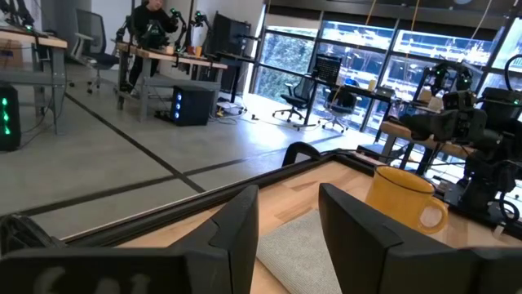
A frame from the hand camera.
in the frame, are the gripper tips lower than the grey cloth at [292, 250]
no

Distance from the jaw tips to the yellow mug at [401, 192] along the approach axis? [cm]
31.0 cm

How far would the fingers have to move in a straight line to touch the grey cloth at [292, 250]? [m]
0.272 m

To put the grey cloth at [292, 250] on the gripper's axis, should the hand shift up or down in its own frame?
down

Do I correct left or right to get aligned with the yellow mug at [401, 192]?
right

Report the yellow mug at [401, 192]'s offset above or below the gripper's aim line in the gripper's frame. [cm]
down: 17.0 cm

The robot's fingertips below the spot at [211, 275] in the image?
no

